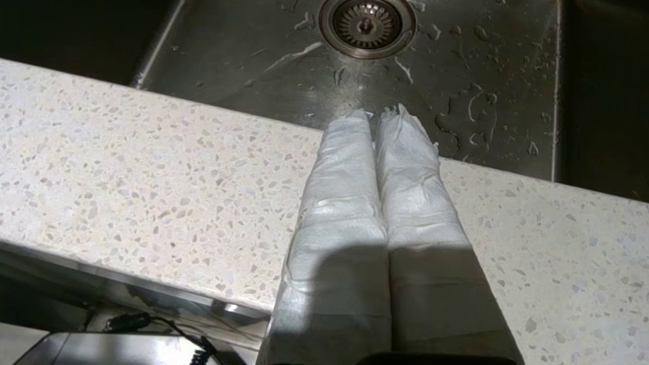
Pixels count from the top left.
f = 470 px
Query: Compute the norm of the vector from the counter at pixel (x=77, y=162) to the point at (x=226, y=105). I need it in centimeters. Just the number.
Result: 29.3
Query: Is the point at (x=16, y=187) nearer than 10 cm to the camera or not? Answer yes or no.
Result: no
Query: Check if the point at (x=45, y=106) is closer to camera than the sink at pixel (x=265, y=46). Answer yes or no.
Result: yes
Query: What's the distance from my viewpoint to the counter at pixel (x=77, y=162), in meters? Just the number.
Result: 0.248
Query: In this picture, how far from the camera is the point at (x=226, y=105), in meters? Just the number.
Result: 0.530
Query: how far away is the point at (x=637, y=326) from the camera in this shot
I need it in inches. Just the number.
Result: 8.4
